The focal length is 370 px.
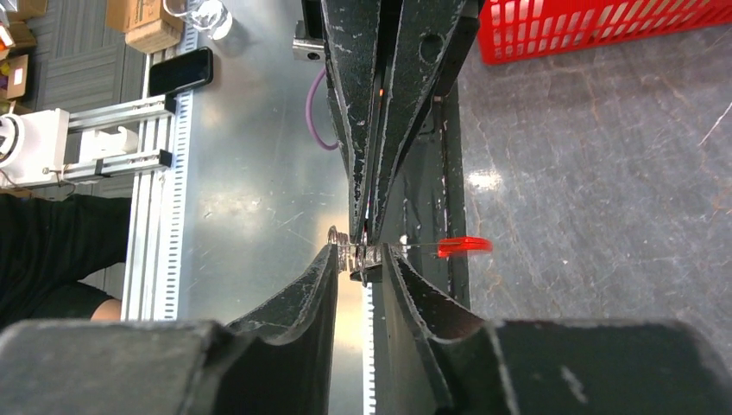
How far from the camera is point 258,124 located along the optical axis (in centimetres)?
66.0

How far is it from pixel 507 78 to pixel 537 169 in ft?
0.48

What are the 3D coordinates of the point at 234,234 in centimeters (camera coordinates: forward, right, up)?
(63.7, -22.3, -4.5)

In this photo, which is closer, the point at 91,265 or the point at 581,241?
the point at 581,241

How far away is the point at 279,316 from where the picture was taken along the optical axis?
80 millimetres

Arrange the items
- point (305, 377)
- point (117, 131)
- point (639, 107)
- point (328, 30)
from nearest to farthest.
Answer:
point (305, 377), point (328, 30), point (639, 107), point (117, 131)

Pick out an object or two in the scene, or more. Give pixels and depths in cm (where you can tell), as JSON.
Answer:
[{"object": "phone", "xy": [179, 71], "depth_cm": 71.9}, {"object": "red strip", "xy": [463, 246]}]

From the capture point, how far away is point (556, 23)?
0.45m

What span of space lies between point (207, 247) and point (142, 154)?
223 mm

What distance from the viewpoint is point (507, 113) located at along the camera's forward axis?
21.30 inches

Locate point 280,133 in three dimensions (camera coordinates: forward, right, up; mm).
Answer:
(644, -145, 129)

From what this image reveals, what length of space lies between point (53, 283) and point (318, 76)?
0.81 m

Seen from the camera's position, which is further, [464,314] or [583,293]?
[583,293]

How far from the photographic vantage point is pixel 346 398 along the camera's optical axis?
539 millimetres

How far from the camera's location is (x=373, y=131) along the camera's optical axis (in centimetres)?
13.6

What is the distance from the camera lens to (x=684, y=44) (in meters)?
0.49

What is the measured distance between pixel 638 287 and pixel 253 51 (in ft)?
2.34

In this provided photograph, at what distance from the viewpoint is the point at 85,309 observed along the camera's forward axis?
82.4cm
